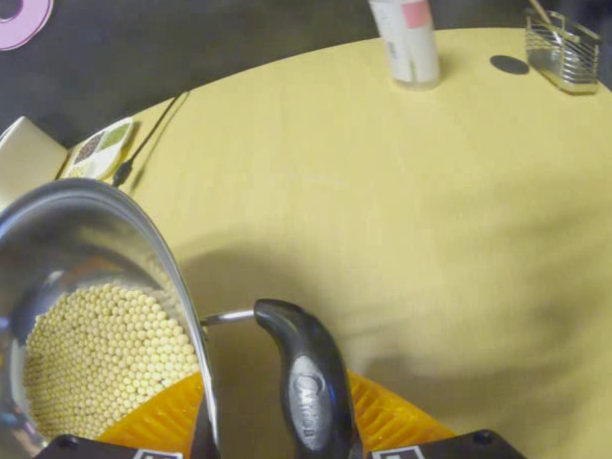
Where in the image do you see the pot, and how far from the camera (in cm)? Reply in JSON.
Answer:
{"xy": [50, 249], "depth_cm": 18.8}

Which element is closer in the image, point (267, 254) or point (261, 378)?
point (261, 378)

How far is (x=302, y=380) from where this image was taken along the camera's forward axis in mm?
97

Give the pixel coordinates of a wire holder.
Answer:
[562, 49]

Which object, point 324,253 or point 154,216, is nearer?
point 324,253

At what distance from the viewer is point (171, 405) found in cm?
9.5

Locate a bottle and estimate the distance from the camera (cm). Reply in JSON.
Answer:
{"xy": [406, 24], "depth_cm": 24.6}

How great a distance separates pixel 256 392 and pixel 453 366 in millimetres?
140

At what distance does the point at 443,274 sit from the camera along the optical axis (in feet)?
0.712

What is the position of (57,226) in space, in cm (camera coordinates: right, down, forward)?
(-17.3, -0.4, 17.7)

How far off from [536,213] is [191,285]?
31.1cm

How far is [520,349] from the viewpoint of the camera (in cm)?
16.9

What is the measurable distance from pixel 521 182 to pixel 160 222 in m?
0.371

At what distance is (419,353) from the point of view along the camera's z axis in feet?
0.633

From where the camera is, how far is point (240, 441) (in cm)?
18.3

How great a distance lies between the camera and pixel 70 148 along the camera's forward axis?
0.550 m

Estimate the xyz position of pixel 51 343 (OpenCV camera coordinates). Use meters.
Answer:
(-0.197, 0.102, 0.178)

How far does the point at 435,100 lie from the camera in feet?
1.016

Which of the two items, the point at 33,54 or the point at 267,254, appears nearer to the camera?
the point at 267,254

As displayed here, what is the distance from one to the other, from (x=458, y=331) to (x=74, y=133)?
2.387 feet
